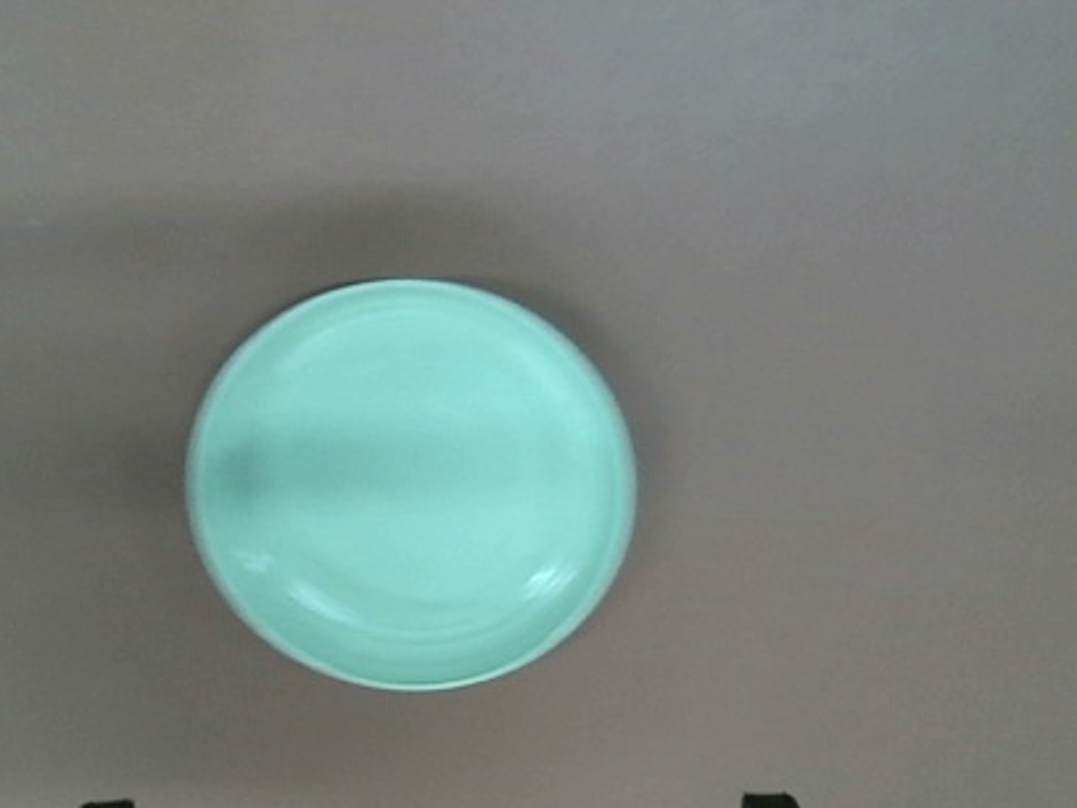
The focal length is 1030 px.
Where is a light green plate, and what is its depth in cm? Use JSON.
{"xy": [410, 476], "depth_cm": 48.5}
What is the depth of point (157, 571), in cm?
50.3
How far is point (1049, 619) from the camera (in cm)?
51.0
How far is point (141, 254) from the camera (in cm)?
45.7
